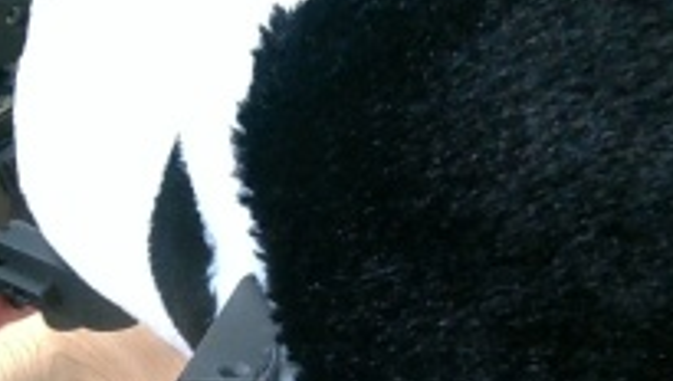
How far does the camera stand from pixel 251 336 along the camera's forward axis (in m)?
0.08

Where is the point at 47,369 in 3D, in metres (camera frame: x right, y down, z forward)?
(-0.154, 0.097, 0.393)

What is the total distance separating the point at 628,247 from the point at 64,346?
0.38 meters

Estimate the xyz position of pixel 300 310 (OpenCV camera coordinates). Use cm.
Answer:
(-0.4, 1.3, 7.6)

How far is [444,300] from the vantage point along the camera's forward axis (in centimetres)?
7.1

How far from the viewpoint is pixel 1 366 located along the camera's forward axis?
412 millimetres

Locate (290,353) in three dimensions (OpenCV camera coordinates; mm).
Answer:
(-5, 18, 77)

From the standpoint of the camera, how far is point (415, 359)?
71mm

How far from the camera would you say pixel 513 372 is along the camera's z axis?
2.66 inches

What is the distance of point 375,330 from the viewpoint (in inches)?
2.84

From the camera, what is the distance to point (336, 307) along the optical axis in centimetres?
7.4

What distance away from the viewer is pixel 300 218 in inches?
2.95

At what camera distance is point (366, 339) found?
2.87 inches
